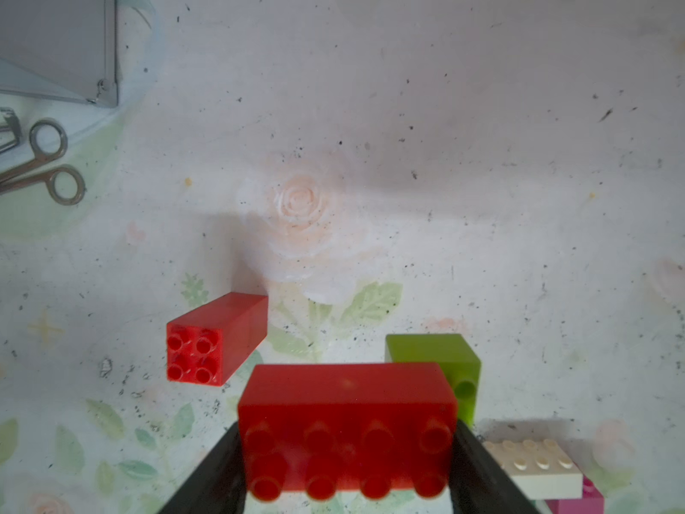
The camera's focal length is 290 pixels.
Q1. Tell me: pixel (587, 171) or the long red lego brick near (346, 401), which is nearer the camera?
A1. long red lego brick near (346, 401)

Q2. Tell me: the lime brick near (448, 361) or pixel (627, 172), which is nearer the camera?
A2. lime brick near (448, 361)

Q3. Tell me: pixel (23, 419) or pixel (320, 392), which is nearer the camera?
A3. pixel (320, 392)

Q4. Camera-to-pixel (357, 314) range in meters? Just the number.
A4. 0.228

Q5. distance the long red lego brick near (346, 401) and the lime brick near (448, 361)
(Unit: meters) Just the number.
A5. 0.043

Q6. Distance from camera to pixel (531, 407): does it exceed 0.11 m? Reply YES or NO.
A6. YES

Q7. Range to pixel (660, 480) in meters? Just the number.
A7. 0.222

